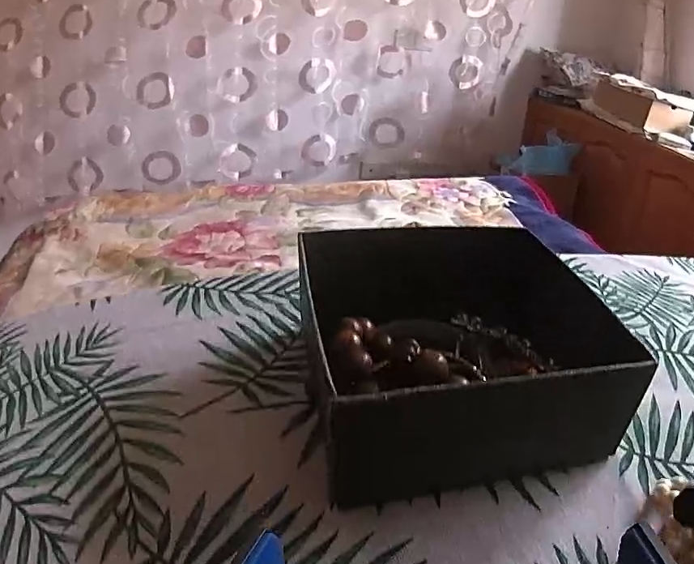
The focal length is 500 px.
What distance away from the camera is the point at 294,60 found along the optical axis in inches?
72.90

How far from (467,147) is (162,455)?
84.52 inches

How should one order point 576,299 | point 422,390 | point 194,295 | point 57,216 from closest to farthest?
point 422,390, point 576,299, point 194,295, point 57,216

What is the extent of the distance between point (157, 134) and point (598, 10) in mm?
1982

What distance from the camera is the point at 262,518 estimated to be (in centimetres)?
16.9

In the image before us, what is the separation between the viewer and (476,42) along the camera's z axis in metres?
1.914

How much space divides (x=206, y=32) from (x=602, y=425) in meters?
1.976

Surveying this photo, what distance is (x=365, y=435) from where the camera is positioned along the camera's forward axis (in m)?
0.152

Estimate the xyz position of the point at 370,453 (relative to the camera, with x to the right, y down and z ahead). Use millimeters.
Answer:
(7, 56, 157)

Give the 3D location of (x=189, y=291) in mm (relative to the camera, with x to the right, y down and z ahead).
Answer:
(-104, 2, 318)

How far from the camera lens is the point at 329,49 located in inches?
73.16

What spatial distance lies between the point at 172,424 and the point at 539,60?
229.6cm

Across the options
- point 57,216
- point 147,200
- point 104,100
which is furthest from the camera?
point 104,100

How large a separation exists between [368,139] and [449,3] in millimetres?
685

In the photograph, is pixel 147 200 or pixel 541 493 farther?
pixel 147 200

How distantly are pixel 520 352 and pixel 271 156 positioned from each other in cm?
191.4

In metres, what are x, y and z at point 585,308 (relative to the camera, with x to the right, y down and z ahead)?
(0.108, 0.009, 0.210)

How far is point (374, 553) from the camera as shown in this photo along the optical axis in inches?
6.07

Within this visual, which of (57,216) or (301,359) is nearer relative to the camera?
(301,359)

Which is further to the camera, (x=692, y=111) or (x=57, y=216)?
(x=692, y=111)

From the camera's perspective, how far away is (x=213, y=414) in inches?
8.58

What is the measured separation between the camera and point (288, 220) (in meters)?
1.188

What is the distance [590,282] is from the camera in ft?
1.113
